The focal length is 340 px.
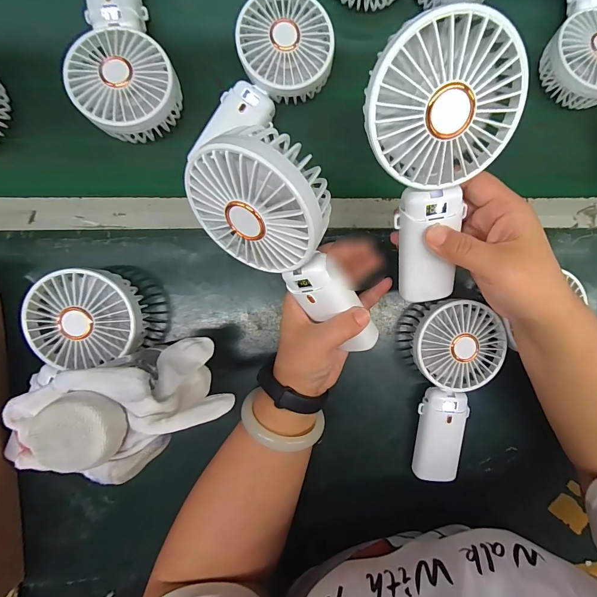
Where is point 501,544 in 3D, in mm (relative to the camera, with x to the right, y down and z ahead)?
(147, 178, 220)

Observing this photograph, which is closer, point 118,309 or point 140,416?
point 140,416

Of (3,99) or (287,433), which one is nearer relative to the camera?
(287,433)

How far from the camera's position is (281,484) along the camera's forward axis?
0.293 m

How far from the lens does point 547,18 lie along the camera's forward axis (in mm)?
357

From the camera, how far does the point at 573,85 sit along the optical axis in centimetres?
32.2

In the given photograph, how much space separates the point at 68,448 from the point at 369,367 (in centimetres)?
24.9

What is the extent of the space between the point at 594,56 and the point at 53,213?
0.556m

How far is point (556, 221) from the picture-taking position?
352mm

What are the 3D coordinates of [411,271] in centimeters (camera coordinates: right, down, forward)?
(9.1, -2.0, 25.9)

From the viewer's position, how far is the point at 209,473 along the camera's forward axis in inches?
12.15

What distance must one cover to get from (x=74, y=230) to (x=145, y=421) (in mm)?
222

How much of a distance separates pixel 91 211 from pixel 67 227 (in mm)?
25

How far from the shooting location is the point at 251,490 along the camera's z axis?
0.281 m

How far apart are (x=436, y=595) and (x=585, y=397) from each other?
18.3cm

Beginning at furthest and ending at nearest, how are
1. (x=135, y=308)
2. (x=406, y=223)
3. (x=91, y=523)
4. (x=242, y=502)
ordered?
1. (x=91, y=523)
2. (x=135, y=308)
3. (x=242, y=502)
4. (x=406, y=223)

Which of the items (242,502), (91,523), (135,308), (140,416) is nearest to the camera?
(140,416)

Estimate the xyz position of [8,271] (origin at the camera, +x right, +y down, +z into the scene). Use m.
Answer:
(-0.264, -0.023, 0.354)

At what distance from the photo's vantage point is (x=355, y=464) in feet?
1.112

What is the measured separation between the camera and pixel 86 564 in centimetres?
34.5

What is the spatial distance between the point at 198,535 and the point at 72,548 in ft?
0.497

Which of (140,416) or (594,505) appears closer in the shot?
(140,416)

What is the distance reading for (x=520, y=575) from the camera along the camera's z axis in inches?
7.68
